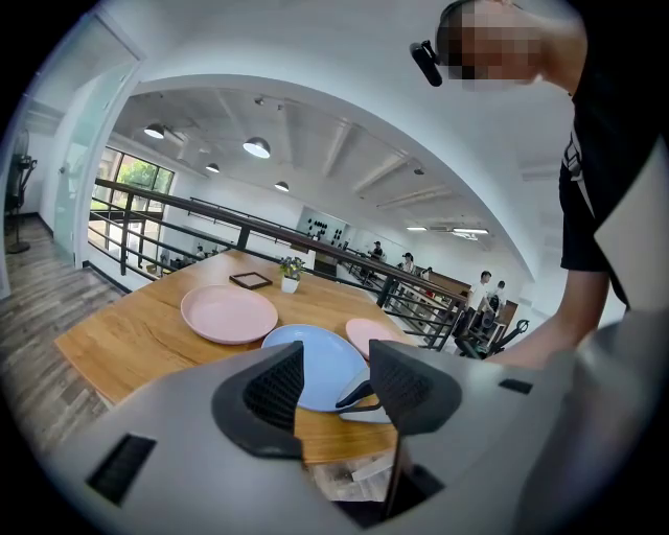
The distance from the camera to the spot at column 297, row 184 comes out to 5.52m.
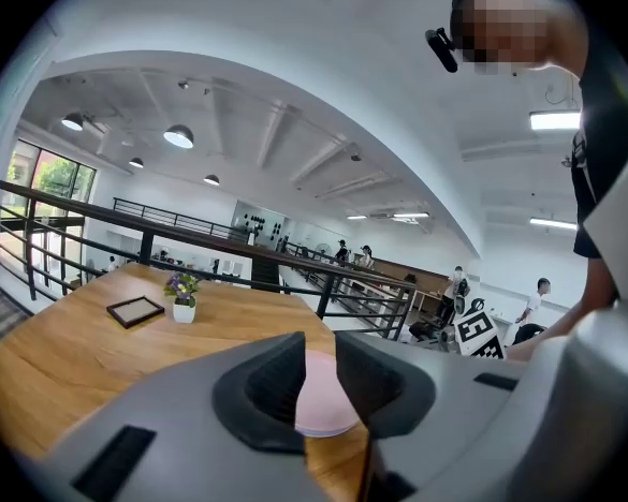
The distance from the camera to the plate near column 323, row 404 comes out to 0.28m.
